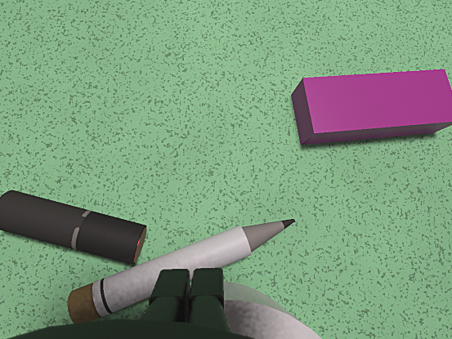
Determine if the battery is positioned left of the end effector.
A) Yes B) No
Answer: A
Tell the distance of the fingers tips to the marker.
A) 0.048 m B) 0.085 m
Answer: A
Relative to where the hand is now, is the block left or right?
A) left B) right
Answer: B
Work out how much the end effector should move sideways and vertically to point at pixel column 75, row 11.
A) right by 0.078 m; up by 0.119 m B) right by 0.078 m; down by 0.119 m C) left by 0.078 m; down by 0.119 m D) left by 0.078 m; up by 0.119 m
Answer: D
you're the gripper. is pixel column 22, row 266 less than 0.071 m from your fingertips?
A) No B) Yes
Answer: A
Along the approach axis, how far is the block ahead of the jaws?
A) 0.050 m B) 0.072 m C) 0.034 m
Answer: B
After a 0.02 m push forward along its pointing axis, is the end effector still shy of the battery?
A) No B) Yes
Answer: B
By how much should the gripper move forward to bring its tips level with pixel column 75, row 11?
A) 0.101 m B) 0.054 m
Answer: A
